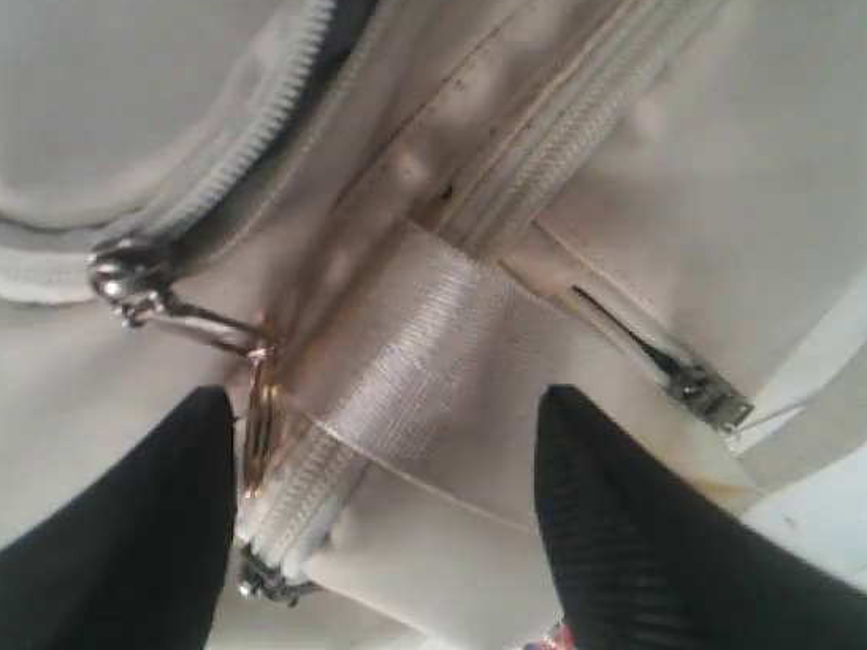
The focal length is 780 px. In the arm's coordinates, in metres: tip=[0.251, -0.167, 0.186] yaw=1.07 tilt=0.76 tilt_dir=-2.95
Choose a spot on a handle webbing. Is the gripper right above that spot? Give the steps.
Handle webbing: pixel (423, 365)
Where the gripper would land: (436, 437)
Gap right in the picture ≈ -0.001 m
Gap up in the picture ≈ 0.012 m
Picture right, in the arm's axes = (cos(yaw), sin(yaw)) = (cos(1.07), sin(1.07)) = (0.480, 0.877)
Picture up, in the arm's axes = (-sin(yaw), cos(yaw)) = (-0.877, 0.480)
Move = gap right * picture right + gap up * picture up = -0.001 * (0.480, 0.877) + 0.012 * (-0.877, 0.480) = (-0.011, 0.005) m
New position = tip + move = (0.251, -0.167) + (-0.011, 0.005) = (0.240, -0.162) m
Distance to move = sqrt((-0.011)^2 + 0.005^2) = 0.012 m
Lined up (within 0.02 m)? 0.012 < 0.02, so yes
